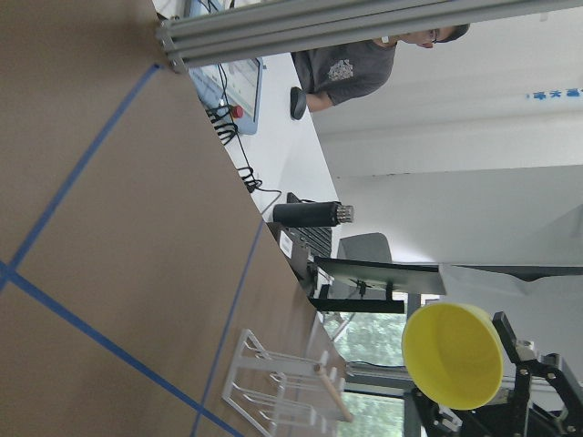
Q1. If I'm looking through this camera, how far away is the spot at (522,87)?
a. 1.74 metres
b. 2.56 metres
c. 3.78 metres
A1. b

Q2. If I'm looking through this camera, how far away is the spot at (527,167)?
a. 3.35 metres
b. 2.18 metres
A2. b

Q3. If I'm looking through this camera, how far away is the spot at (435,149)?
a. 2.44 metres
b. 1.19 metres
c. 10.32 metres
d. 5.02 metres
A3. a

